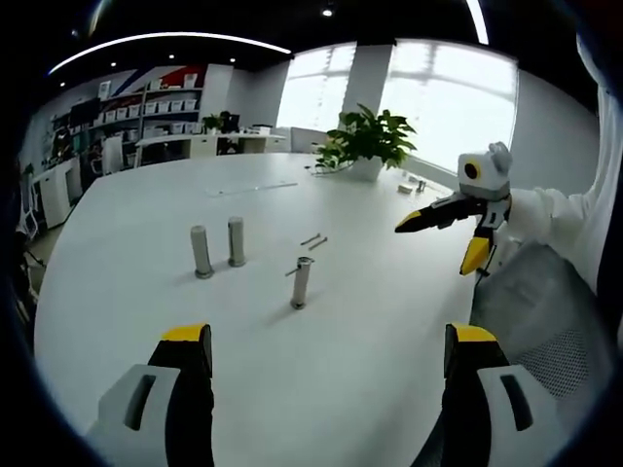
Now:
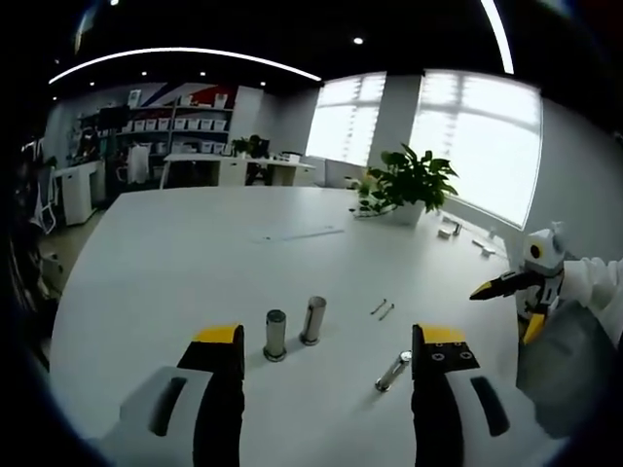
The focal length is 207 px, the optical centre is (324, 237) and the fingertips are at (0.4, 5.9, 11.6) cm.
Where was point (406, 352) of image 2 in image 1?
[305, 258]
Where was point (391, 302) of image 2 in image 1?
[325, 235]
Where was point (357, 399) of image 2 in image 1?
[267, 312]
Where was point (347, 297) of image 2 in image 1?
[282, 232]
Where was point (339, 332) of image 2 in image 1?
[266, 257]
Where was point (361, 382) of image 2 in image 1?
[272, 299]
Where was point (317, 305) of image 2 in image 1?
[235, 222]
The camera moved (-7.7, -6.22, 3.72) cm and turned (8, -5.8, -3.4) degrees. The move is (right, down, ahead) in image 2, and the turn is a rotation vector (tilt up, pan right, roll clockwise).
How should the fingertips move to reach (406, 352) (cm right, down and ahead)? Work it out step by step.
Match in image 1: (305, 258)
Lens distortion: too large to triangulate
Depth: about 16.3 cm
Right of the camera: about 7.8 cm
Down from the camera: about 11.0 cm
Offset = (right, down, depth) - fingertips = (7.8, 11.0, 16.3) - (0.4, 5.9, 11.6) = (7.4, 5.1, 4.7) cm
If I closed now, would that point be between the fingertips? no
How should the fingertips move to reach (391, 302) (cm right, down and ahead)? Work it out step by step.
Match in image 1: (325, 235)
Lens distortion: too large to triangulate
Depth: about 34.1 cm
Right of the camera: about 12.0 cm
Down from the camera: about 11.5 cm
Offset = (right, down, depth) - fingertips = (12.0, 11.5, 34.1) - (0.4, 5.9, 11.6) = (11.6, 5.6, 22.5) cm
If I closed now, would that point be between the fingertips? no
